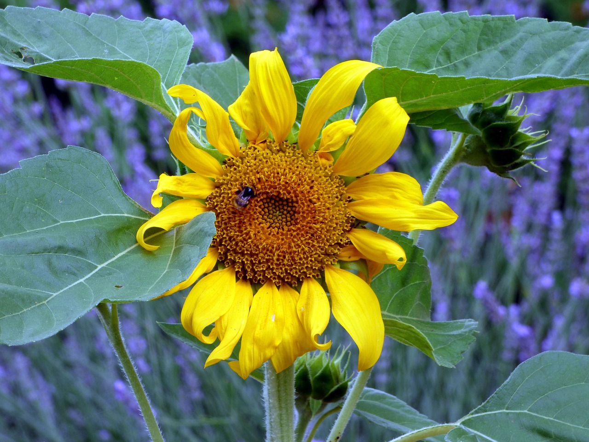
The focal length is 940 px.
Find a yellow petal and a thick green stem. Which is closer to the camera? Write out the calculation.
Yellow petal: pixel (403, 214), depth ≈ 49.9 cm
Thick green stem: pixel (441, 174), depth ≈ 58.7 cm
Comparison: 49.9 < 58.7
Closer to the camera: yellow petal
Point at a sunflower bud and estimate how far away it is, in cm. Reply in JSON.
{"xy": [500, 138], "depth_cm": 58.7}
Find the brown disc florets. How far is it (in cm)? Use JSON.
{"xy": [279, 214], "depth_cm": 54.1}
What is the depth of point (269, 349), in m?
0.487
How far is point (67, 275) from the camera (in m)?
0.459
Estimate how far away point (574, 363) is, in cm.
54.2
